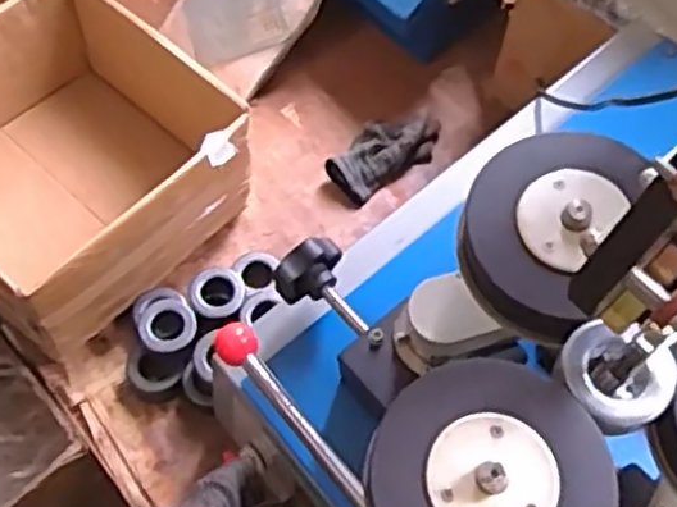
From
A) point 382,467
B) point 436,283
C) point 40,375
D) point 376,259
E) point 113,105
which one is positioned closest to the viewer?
point 382,467

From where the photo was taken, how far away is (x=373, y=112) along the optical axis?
3.657 feet

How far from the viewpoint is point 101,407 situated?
898mm

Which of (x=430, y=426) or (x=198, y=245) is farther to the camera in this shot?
(x=198, y=245)

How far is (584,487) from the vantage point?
0.472m

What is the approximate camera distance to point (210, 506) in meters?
0.646

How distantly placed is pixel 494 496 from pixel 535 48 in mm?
672

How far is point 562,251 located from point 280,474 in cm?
38.7

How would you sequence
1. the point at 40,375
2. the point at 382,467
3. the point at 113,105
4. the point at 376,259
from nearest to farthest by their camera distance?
the point at 382,467, the point at 376,259, the point at 40,375, the point at 113,105

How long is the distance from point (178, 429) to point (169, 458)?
34mm

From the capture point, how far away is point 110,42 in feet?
3.274

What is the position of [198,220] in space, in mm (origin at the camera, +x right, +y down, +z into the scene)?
(-157, -37, 925)

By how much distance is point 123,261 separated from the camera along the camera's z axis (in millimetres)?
852

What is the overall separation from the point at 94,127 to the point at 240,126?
30.8 cm

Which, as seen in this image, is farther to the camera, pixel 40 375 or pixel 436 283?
pixel 40 375

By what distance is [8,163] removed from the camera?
1012mm

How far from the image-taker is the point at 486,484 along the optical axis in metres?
0.459

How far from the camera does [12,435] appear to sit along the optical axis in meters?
1.072

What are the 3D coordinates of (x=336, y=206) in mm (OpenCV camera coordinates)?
(-3, -59, 1049)

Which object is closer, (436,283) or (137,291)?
(436,283)

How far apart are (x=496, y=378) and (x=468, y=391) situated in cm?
1.8

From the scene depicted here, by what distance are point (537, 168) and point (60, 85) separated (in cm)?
73.9

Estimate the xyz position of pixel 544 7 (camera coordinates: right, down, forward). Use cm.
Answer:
(23.6, -28.4, 96.2)
